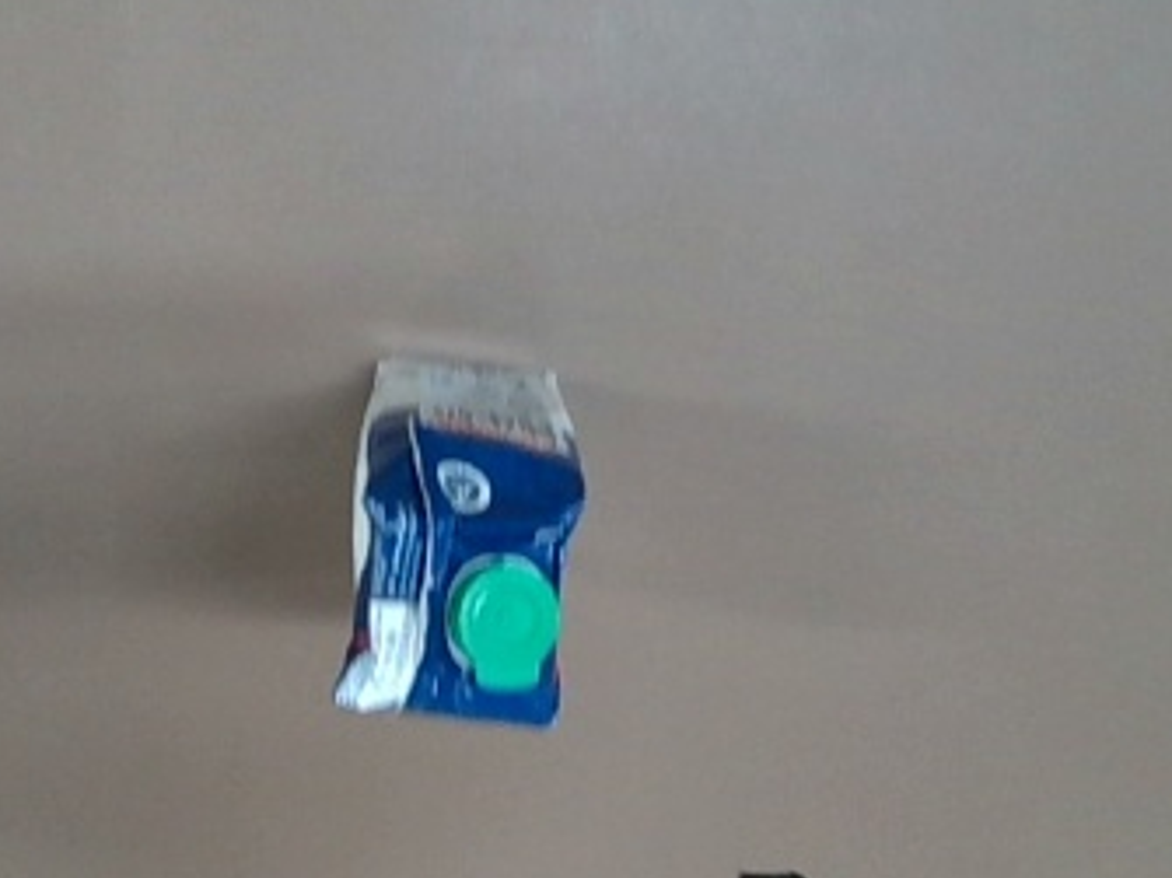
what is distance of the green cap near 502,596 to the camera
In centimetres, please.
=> 39.0
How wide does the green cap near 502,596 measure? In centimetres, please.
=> 3.0
